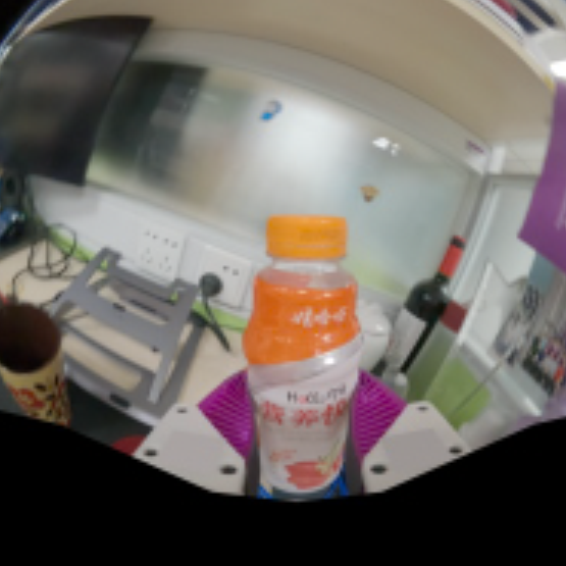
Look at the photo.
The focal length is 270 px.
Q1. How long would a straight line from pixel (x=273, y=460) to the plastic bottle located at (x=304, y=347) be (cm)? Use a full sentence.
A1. Pixel (x=273, y=460) and the plastic bottle located at (x=304, y=347) are 7.7 cm apart.

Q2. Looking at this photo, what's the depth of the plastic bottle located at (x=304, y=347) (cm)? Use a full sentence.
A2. The distance between the lens and the plastic bottle located at (x=304, y=347) is 9.6 cm.

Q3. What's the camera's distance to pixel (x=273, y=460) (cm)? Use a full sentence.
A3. Seen from the camera, pixel (x=273, y=460) lies at a depth of 12.0 cm.

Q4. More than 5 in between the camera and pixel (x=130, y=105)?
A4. Yes.

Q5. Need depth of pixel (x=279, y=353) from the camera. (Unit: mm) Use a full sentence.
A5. The distance between the lens and pixel (x=279, y=353) is 98 mm.

